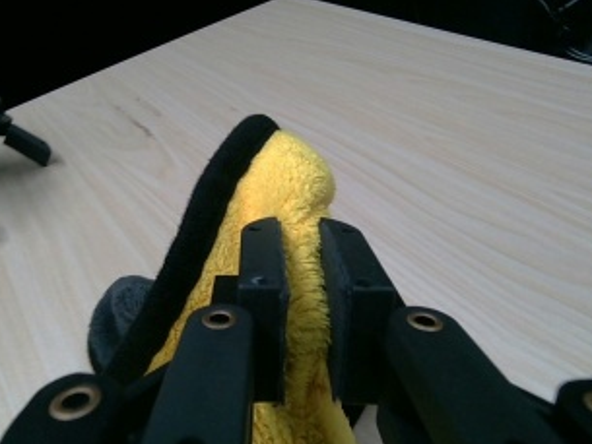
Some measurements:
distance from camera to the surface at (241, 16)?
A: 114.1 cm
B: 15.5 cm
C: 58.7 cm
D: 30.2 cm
C

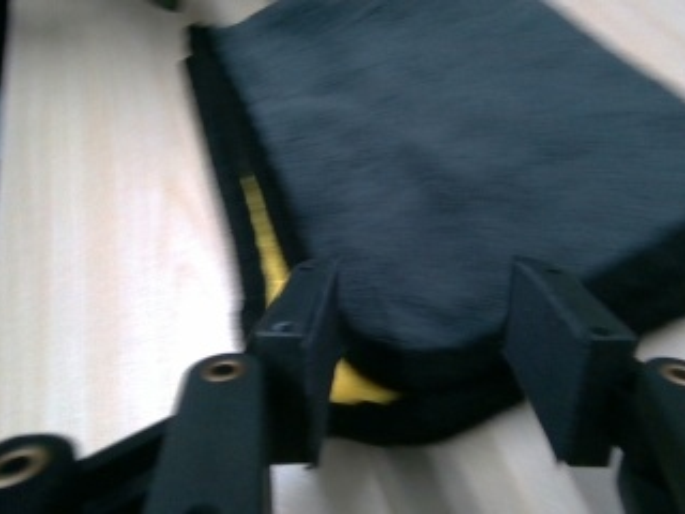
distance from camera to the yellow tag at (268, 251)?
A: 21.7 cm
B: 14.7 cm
B

